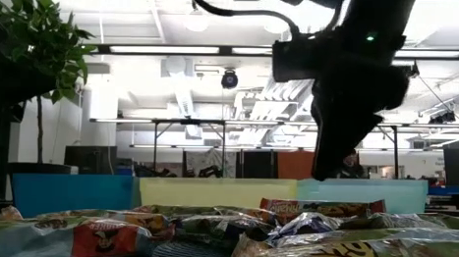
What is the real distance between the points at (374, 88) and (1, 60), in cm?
40.1
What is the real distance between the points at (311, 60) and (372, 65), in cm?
8.2
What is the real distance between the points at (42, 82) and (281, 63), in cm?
28.6
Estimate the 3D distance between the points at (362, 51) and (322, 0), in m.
0.059
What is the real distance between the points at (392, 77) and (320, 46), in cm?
9.3
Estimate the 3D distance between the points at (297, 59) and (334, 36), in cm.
4.1
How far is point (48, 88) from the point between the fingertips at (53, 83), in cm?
0.9
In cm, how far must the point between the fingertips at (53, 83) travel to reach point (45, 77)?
1.2
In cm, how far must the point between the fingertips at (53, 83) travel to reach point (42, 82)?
1.3
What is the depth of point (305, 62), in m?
0.306
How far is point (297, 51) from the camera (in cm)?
29.0
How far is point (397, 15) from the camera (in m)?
0.281
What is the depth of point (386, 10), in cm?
28.0
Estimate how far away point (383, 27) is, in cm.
28.2
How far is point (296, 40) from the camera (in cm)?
28.9
